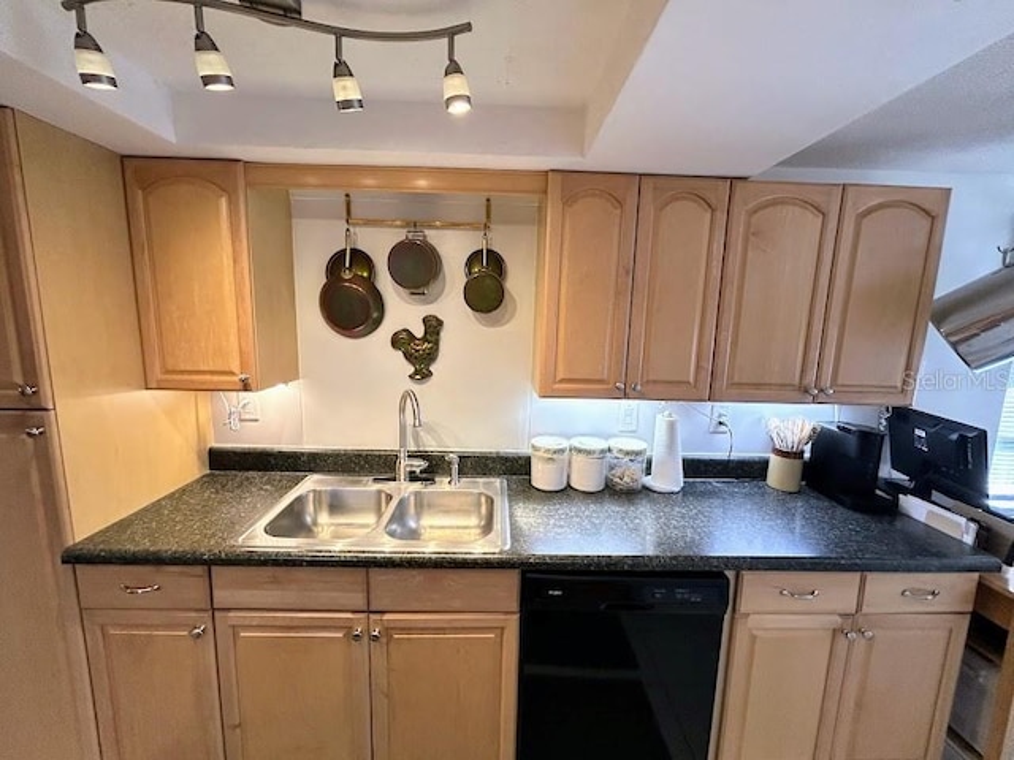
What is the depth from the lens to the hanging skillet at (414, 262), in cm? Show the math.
Edges: (393, 244), (434, 284)
True span across the line of sight ≈ 22.1 cm
Span in the image = √((434 − 393)² + (284 − 244)²) = 57 px
Focal length ≈ 470 px
Depth = focal length × true span / span in the image = 470 × 22.1 / 57 = 182.2 cm
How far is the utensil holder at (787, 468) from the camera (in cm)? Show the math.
Edges: (789, 452), (782, 492)
True span across the line of sight ≈ 16.2 cm
Span in the image = √((789 − 782)² + (492 − 452)²) = 41 px
Depth = focal length × true span / span in the image = 470 × 16.2 / 41 = 185.7 cm
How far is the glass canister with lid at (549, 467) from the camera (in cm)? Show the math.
Edges: (549, 435), (549, 492)
True span across the line of sight ≈ 22.1 cm
Span in the image = 492 − 435 = 57 px
Depth = focal length × true span / span in the image = 470 × 22.1 / 57 = 182.2 cm
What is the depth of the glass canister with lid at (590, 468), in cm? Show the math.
Edges: (588, 436), (588, 493)
True span across the line of sight ≈ 22.4 cm
Span in the image = 493 − 436 = 57 px
Depth = focal length × true span / span in the image = 470 × 22.4 / 57 = 184.7 cm
